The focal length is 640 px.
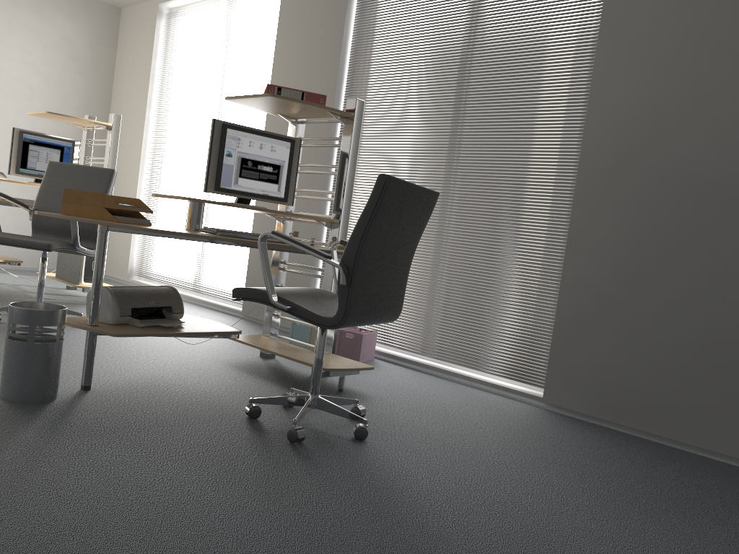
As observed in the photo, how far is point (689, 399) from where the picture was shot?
3.12 metres

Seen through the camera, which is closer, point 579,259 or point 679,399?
point 679,399

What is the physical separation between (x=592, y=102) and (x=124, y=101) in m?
5.32

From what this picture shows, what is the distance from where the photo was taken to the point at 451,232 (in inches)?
164

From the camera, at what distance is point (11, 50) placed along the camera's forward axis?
639cm

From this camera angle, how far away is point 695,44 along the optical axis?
3.18 meters

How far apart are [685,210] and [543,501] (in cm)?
177

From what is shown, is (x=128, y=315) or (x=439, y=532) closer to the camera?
(x=439, y=532)

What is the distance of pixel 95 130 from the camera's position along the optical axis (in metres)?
7.12

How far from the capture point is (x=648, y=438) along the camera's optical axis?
321cm

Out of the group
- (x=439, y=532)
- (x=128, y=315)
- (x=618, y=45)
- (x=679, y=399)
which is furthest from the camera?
(x=618, y=45)

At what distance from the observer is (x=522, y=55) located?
12.8ft

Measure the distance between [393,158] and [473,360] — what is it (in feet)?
5.02

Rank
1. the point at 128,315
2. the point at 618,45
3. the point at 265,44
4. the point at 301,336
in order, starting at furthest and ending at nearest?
the point at 265,44 → the point at 301,336 → the point at 618,45 → the point at 128,315

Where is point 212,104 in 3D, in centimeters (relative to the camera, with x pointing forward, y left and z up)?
(600, 147, 161)

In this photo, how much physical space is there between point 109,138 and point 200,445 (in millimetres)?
3907

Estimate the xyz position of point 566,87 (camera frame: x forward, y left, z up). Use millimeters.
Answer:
(3694, -1135, 1093)

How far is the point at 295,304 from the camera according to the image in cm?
247

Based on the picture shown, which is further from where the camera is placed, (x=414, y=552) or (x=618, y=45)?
(x=618, y=45)

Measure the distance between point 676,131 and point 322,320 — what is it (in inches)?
82.6

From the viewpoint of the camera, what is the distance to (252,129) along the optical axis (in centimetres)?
338

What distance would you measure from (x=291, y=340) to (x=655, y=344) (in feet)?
6.55

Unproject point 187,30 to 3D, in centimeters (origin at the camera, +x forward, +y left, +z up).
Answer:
(638, 181, 246)
